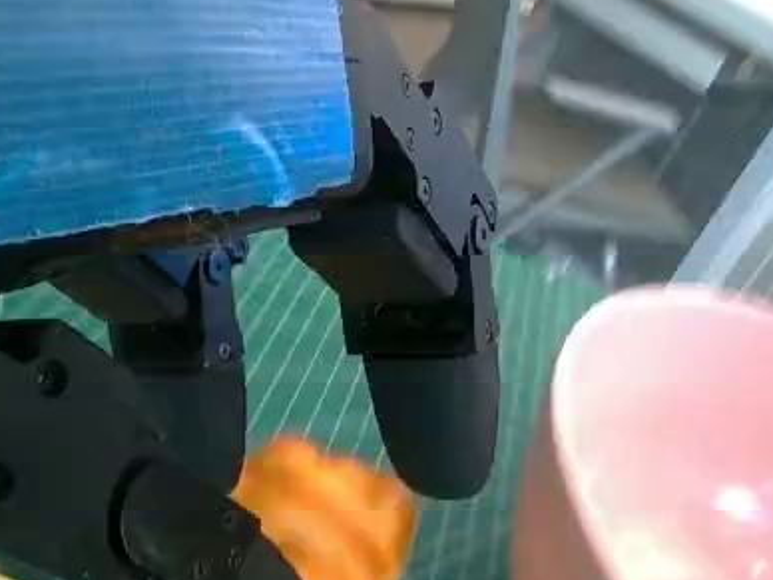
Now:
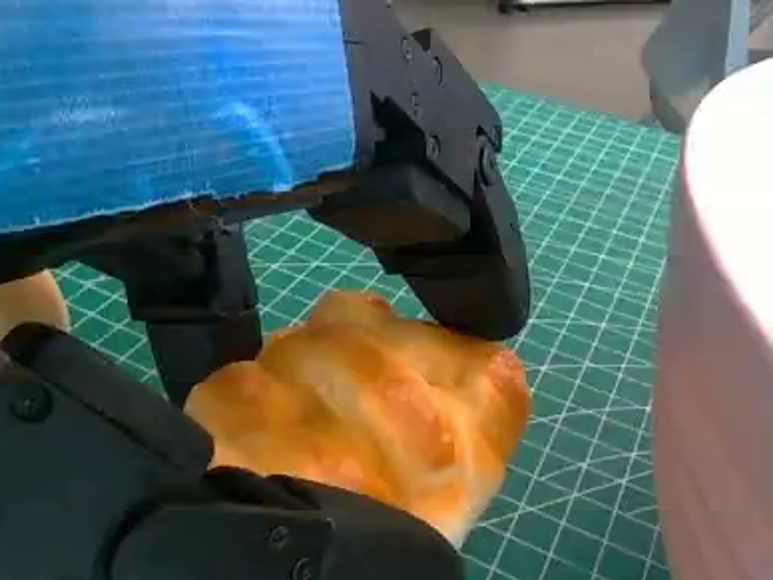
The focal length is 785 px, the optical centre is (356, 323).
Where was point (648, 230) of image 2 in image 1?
hidden
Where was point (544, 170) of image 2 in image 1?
hidden
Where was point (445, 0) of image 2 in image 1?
out of view
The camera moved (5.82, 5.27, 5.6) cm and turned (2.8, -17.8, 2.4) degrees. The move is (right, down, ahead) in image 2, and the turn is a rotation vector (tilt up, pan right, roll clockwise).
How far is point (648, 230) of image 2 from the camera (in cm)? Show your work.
In image 1: hidden, so can't triangulate
Depth by eye: about 28.3 cm
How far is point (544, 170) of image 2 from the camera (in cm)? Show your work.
In image 1: hidden, so can't triangulate
Depth by eye: about 31.4 cm
